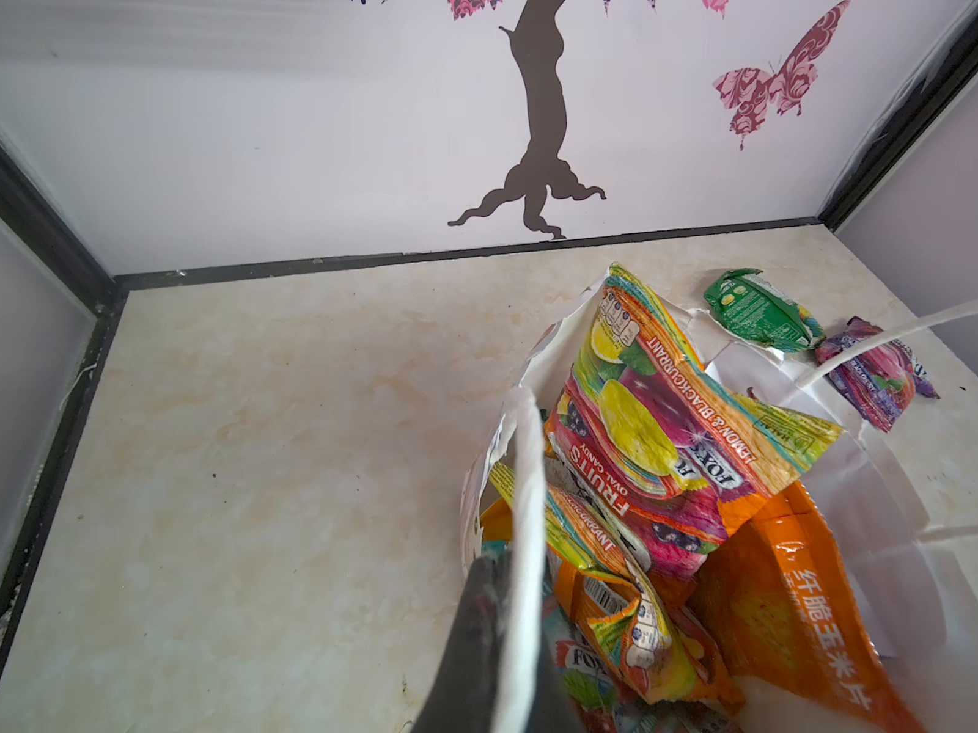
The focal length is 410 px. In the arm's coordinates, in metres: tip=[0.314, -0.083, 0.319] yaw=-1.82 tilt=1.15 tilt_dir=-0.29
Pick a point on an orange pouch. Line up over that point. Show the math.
Orange pouch: at (773, 601)
Spot straight below the gripper: (458, 670)
Offset right in the image ≈ 0.146 m
Offset up in the image ≈ 0.014 m
Image right, in the arm's axes = (cos(yaw), sin(yaw)) = (cos(-1.82), sin(-1.82)) = (-0.247, -0.969)
Image up, in the arm's axes = (-sin(yaw), cos(yaw)) = (0.969, -0.247)
Move = offset right × image right + offset up × image up = 0.146 × (-0.247, -0.969) + 0.014 × (0.969, -0.247) = (-0.022, -0.145) m
New position = tip + move = (0.314, -0.083) + (-0.022, -0.145) = (0.292, -0.228) m
Length of the move = √((-0.022)² + (-0.145)²) = 0.147 m
Already lined up (within 0.02 m)? 0.147 ≥ 0.02, so no
